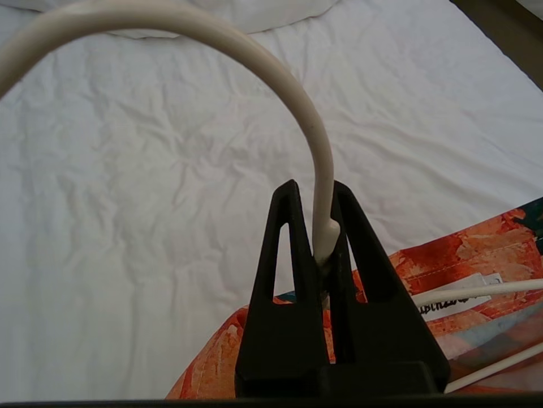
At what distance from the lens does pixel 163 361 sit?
44.3cm

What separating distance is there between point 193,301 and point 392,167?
1.210ft

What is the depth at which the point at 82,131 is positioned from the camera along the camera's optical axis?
650 millimetres

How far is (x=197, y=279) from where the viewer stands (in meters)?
0.501

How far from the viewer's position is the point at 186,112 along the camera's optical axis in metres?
0.675

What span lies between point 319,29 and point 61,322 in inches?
28.58

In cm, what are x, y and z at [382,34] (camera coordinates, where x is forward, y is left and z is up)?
(78.3, -23.8, 36.1)

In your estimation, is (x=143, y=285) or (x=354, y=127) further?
(x=354, y=127)

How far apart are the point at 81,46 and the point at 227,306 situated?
648 millimetres

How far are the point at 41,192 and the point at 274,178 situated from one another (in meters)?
0.366

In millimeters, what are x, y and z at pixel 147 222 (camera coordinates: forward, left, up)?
(549, 183, -29)

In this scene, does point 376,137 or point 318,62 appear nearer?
point 376,137

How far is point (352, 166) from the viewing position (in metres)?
0.596

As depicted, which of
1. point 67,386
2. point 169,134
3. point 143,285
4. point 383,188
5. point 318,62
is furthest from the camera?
point 318,62

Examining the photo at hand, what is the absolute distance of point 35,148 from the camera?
0.629m

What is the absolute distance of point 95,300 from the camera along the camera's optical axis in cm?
48.6

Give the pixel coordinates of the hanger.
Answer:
(233, 51)

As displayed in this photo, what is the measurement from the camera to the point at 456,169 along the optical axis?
1.916 feet
